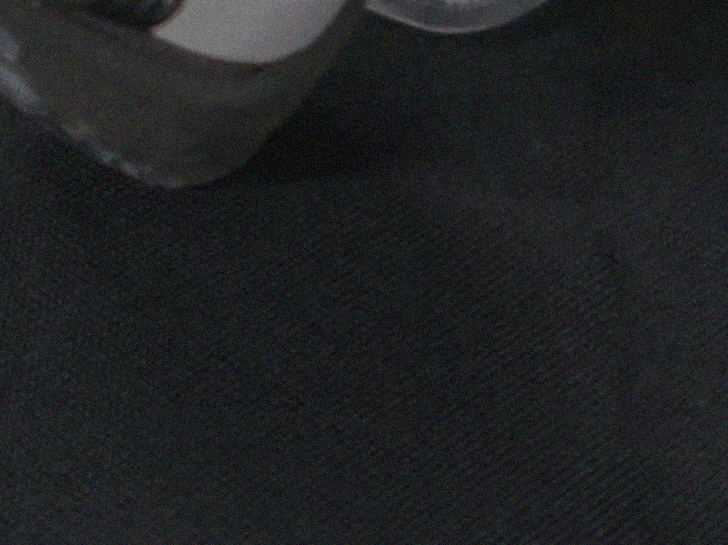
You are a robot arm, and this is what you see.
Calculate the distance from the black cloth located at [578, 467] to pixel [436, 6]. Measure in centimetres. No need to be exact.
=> 5 cm.
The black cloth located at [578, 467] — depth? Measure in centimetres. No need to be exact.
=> 11 cm.
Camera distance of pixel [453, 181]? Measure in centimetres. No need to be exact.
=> 12 cm.
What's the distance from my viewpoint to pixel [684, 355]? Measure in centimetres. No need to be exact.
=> 11 cm.
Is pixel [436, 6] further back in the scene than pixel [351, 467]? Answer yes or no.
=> Yes.
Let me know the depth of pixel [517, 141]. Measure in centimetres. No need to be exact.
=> 12 cm.
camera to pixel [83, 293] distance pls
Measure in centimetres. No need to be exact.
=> 11 cm.
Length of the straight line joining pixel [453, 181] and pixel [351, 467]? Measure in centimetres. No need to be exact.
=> 3 cm.
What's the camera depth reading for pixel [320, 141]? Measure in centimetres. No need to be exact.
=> 12 cm.
